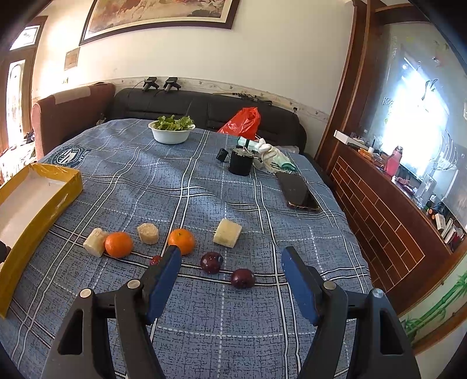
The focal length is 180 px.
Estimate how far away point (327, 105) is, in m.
1.47
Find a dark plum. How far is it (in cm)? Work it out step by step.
Pixel: (242, 278)
Endpoints: (230, 278), (255, 278)
Size in the image = 255 - 230 = 25 px
Physical size: about 2.9 cm
Distance = focal length * physical size / size in the image = 180 * 2.9 / 25 = 20.9 cm
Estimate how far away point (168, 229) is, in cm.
25.5
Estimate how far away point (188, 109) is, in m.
1.34
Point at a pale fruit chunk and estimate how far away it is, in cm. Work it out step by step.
Pixel: (227, 232)
Endpoints: (222, 245), (232, 222)
Size in the image = sqrt((232 - 222)^2 + (245 - 222)^2) = 25 px
Physical size: about 3.6 cm
Distance = focal length * physical size / size in the image = 180 * 3.6 / 25 = 25.9 cm
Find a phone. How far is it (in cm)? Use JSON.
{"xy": [299, 198], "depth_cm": 38.0}
